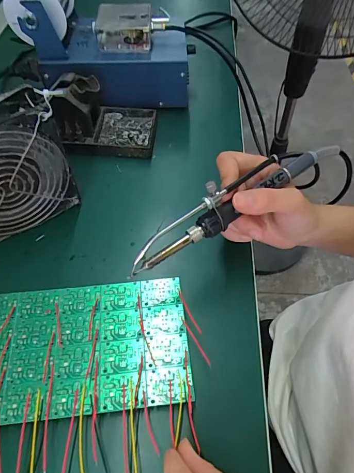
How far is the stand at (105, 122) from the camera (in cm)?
40.8
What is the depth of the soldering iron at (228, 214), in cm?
27.4
